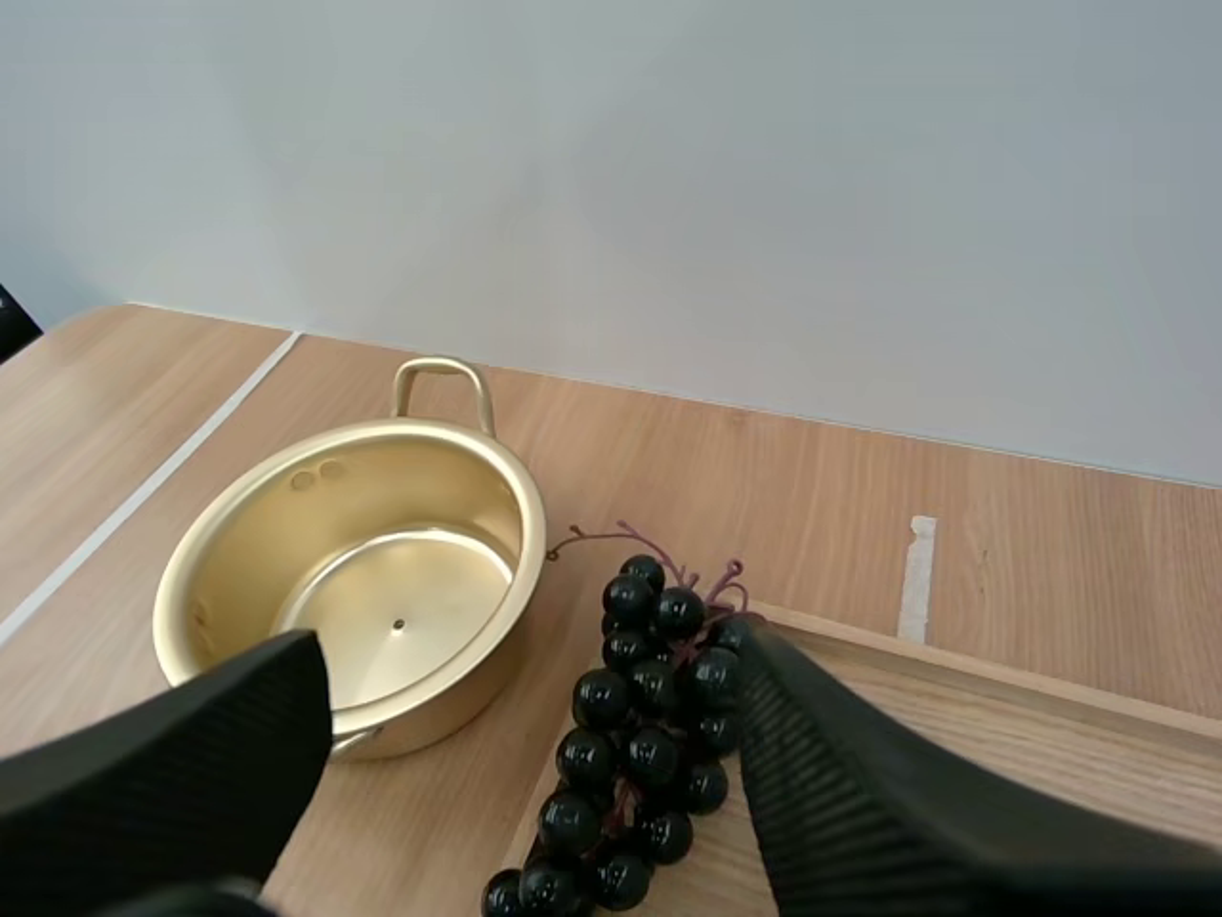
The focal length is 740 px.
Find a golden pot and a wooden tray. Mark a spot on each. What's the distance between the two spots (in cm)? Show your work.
Golden pot: at (388, 535), depth ≈ 39.5 cm
Wooden tray: at (1138, 763), depth ≈ 28.3 cm
Offset in the image plane ≈ 33.3 cm
Depth offset = 39.5 − 28.3 = 11.2 cm
Total distance = √(offset in the image plane² + depth offset²) = √(33.3² + 11.2²) = 35.1 cm
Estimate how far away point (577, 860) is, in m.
0.239
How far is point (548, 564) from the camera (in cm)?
38.5
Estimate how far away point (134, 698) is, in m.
0.352
